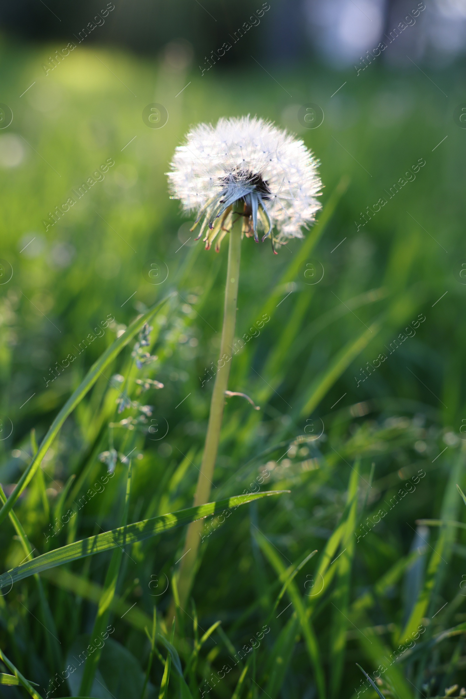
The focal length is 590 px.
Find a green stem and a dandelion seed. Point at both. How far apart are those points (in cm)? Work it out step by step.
Green stem: pixel (214, 413), depth ≈ 17.8 cm
Dandelion seed: pixel (246, 179), depth ≈ 16.6 cm
Offset across the image ≈ 6.8 cm
Depth offset = 17.8 - 16.6 = 1.2 cm
Straight-line distance = √(offset across the image² + depth offset²) = √(6.8² + 1.2²) = 6.9 cm
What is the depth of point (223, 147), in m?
0.167
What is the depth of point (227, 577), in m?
0.237
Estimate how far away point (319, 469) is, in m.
0.256
